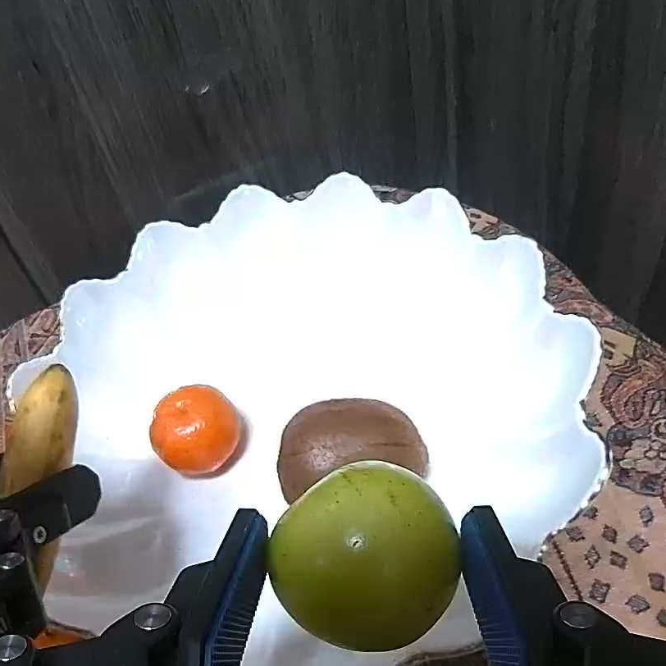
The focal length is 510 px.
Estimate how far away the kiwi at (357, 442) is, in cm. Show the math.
Actual size: about 5.9 cm
Edge pixels: (278, 457), (418, 431)
Size in pixels = sqrt((418 - 278)^2 + (457 - 431)^2) = 142 px
Depth = focal length * actual size / size in pixels = 510 * 5.9 / 142 = 21.2 cm
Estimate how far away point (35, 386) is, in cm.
15.2
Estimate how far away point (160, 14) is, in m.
0.282
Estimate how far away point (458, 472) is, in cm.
23.5
